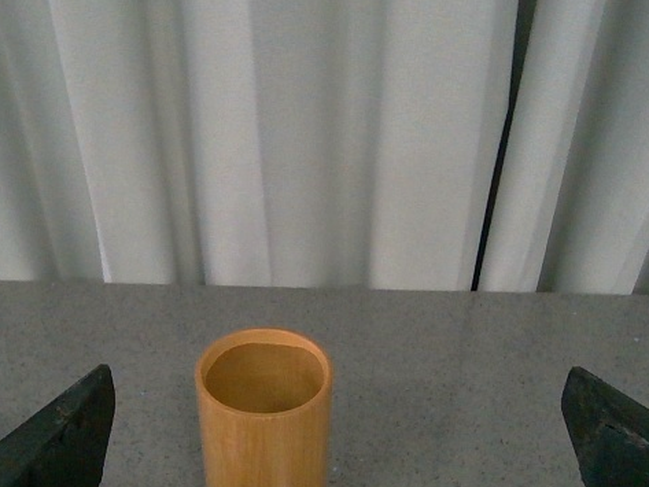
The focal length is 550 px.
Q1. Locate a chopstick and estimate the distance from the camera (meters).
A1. I don't see any chopstick in this image.

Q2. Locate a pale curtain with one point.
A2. (254, 88)

